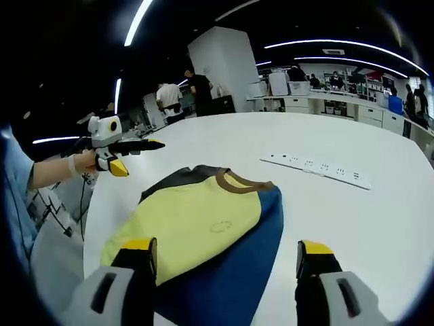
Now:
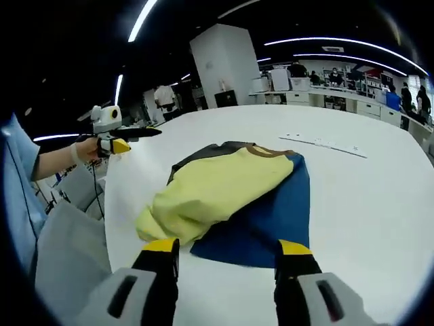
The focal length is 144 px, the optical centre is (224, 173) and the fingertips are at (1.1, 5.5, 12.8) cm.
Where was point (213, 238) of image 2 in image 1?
[169, 294]
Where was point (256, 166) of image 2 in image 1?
[222, 205]
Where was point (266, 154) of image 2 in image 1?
[236, 188]
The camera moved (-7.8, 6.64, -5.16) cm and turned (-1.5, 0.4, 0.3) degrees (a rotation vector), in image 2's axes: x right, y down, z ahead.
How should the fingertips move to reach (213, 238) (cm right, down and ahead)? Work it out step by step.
Same point in image 1: (169, 294)
Lens distortion: too large to triangulate
Estimated depth ≈ 19.0 cm
Right of the camera ≈ -1.5 cm
Down from the camera ≈ 9.2 cm
From the fingertips = (right, down, depth) - fingertips = (-1.5, 9.2, 19.0) - (1.1, 5.5, 12.8) = (-2.6, 3.7, 6.2) cm
Between the fingers? no
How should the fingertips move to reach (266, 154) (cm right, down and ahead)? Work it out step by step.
Same point in image 1: (236, 188)
Lens distortion: small
Corrected for the turn = (236, 188) rotated by (1.5, -0.4, -0.3) degrees = (235, 184)
Parallax in x = 235 - 266 = -31 px
Pixels from centre = 235 - 224 = 11 px
Depth = (focal length · move right - pixels from centre · move ahead) / parallax = (144 · (-7.8) - 11 · (-5.16)) / (-31) = (-1123.2 - (-56.76)) / (-31) = -1066.44 / (-31) = 34.4 cm
Right of the camera ≈ 10.5 cm
Down from the camera ≈ -4.6 cm
From the fingertips = (right, down, depth) - fingertips = (10.5, -4.6, 34.4) - (1.1, 5.5, 12.8) = (9.4, -10.1, 21.6) cm
Between the fingers? no
